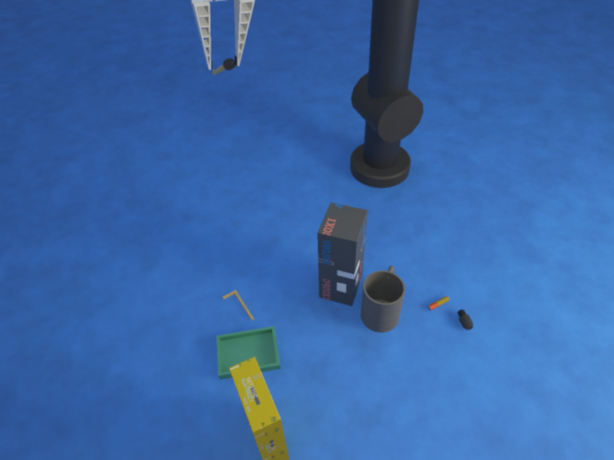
the hex key seen at (241, 302) depth - 86.7 cm
the box seen at (260, 410) camera depth - 56.8 cm
point (369, 326) depth estimate - 81.8 cm
depth reading for the mug seen at (382, 292) - 84.3 cm
range to the tray seen at (246, 349) - 80.4 cm
point (486, 343) observed depth - 79.8 cm
range to point (410, 123) - 96.5 cm
